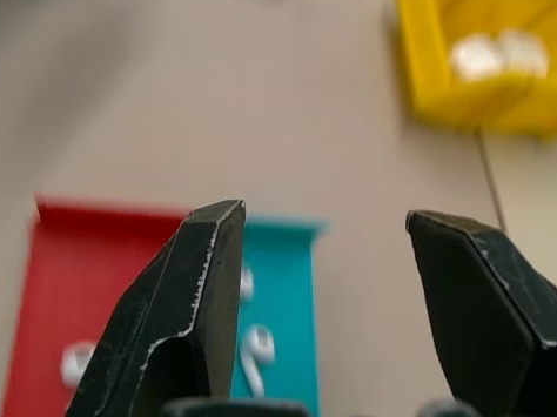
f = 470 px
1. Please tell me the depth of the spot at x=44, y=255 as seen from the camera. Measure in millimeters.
228 millimeters
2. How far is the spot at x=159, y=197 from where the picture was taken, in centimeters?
26.1 centimeters
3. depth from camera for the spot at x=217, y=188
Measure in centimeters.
27.4 centimeters
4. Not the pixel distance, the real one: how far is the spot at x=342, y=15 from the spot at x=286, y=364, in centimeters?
26.8 centimeters
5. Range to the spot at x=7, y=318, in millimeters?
216 millimeters
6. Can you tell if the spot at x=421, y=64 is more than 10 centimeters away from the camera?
yes
